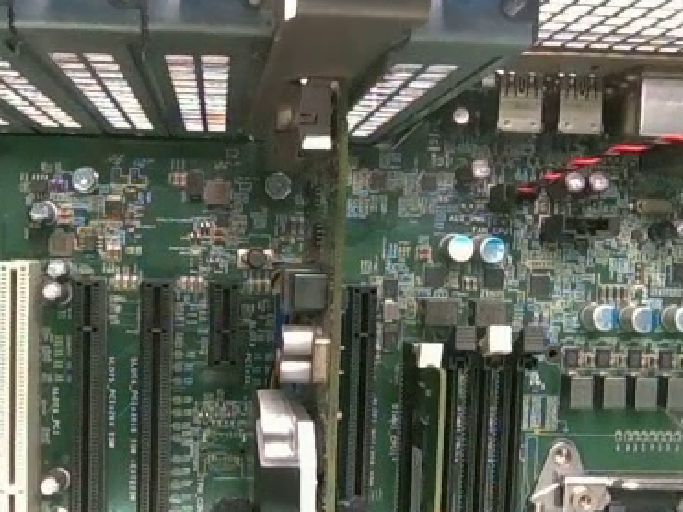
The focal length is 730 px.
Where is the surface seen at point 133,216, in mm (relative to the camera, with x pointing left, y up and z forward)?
(63, 12, 215)

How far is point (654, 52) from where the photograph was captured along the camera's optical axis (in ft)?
0.662

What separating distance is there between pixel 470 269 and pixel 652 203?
0.202 ft

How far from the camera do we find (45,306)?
210 mm

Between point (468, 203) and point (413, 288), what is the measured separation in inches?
1.23

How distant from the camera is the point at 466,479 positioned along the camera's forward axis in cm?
23.1

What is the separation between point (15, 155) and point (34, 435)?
0.278 feet

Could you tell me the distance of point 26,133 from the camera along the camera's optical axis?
210 millimetres

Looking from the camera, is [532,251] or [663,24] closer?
[663,24]

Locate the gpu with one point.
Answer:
(286, 457)

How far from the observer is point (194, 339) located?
0.219 metres

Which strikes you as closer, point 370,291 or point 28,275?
point 28,275

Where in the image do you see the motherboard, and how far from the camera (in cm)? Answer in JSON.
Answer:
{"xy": [179, 253], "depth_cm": 21.8}

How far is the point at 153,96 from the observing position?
0.159 m

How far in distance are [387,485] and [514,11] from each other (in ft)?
0.509

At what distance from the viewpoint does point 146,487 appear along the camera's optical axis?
21.6 cm

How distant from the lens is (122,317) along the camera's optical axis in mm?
215

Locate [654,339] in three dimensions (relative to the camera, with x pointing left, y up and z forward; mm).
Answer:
(-99, -27, 242)

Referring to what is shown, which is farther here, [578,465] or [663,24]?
[578,465]
